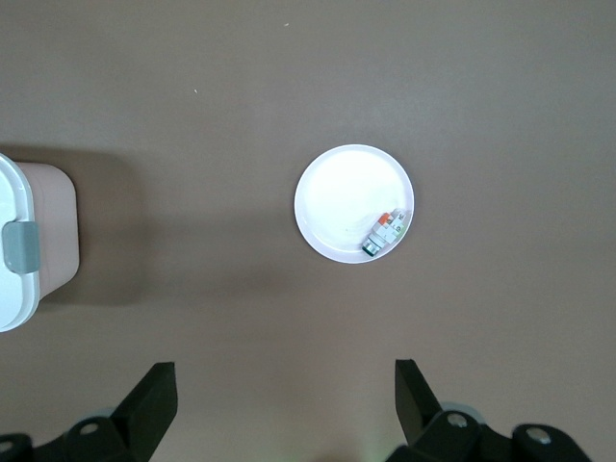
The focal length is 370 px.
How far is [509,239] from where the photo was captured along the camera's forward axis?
0.596m

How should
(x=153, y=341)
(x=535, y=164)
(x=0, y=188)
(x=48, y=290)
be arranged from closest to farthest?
(x=0, y=188)
(x=48, y=290)
(x=535, y=164)
(x=153, y=341)

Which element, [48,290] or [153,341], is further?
[153,341]

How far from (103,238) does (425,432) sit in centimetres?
63.1

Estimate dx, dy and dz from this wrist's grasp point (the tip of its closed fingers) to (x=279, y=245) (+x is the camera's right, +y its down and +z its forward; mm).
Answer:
(-39, -38, 442)

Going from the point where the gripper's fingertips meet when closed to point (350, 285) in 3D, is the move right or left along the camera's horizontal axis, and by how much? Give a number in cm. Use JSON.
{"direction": "right", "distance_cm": 7.8}

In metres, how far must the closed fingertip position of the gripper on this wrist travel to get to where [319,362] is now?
0.506

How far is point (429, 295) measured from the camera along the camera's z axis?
0.616 meters

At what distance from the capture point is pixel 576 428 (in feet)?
2.150

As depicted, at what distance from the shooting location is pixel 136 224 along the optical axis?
60.4cm

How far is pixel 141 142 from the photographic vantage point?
1.906 feet

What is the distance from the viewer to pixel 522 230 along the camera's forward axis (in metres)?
0.594

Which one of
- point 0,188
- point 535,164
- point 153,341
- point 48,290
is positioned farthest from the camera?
point 153,341

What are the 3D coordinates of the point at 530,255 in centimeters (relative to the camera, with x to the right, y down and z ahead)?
(35.9, 3.7, 60.1)

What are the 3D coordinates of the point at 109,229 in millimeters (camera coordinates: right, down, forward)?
(-329, -5, 607)

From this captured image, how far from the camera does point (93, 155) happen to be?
23.05 inches

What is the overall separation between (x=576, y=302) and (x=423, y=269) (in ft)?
0.866

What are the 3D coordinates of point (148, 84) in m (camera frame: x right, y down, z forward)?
(-0.246, -0.227, 0.565)

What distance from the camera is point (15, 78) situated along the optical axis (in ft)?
1.859

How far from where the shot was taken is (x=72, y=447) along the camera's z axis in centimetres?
9.7

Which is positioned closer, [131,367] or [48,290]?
[48,290]

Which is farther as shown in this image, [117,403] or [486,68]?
[117,403]

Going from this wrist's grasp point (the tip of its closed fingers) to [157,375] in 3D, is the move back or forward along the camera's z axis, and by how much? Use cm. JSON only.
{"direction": "back", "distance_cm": 2.8}

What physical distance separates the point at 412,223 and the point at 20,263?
0.543m

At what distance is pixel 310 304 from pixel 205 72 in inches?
15.76

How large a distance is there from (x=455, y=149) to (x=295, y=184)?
0.253m

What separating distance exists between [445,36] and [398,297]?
408mm
